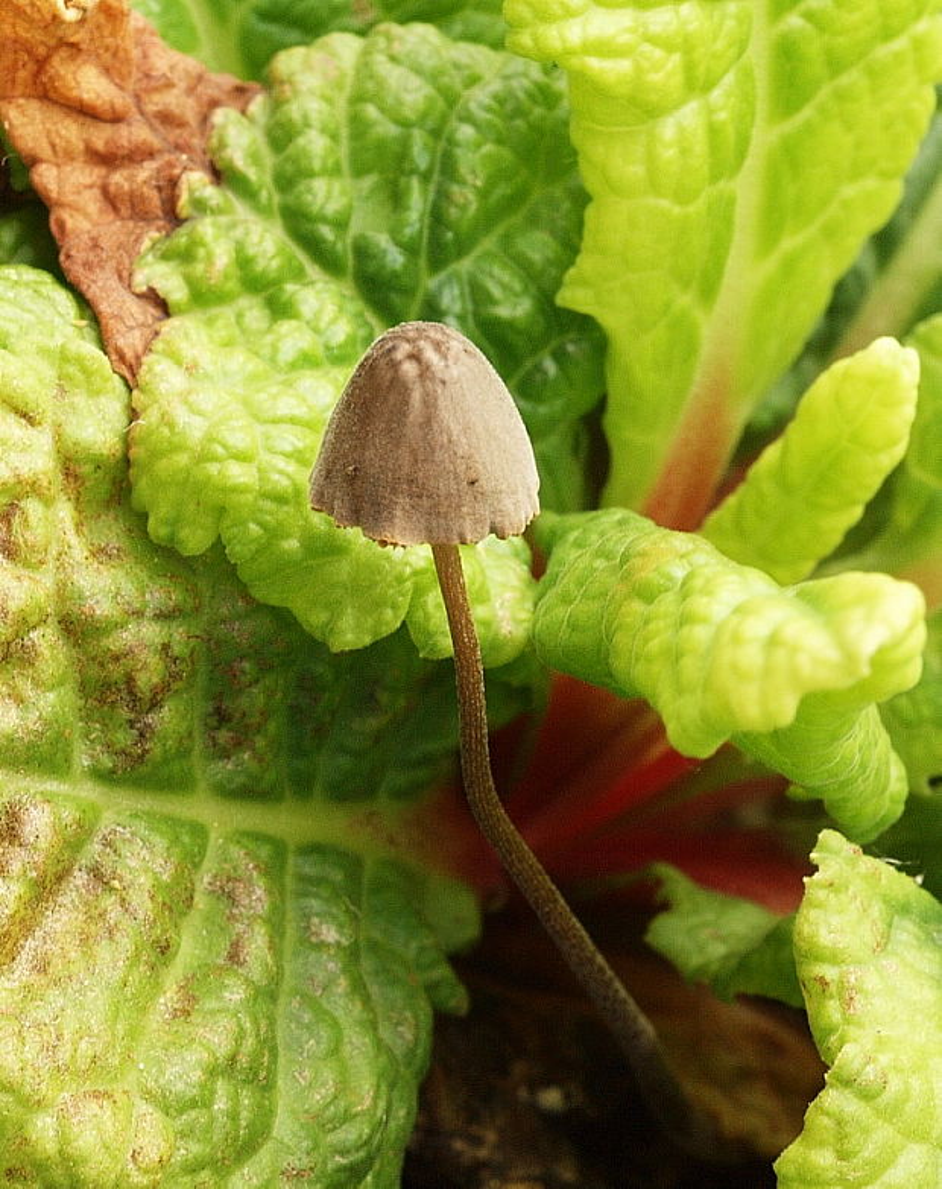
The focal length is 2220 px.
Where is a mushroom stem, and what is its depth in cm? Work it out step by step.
Location: (541, 882)
Edge pixels: (432, 549), (701, 1156)
Apparent size = √((701 − 432)² + (1156 − 549)²) = 664 px
Real size ≈ 6.7 cm
Distance = focal length × real size / apparent size = 2220 × 6.7 / 664 = 22.4 cm
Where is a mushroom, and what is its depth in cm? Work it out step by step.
Location: (444, 499)
Edge pixels: (383, 335), (675, 1138)
Apparent size = √((675 − 383)² + (1138 − 335)²) = 854 px
Real size ≈ 7.2 cm
Distance = focal length × real size / apparent size = 2220 × 7.2 / 854 = 18.7 cm
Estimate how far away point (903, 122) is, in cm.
23.7
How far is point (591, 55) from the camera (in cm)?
21.3
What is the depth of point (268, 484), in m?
0.21
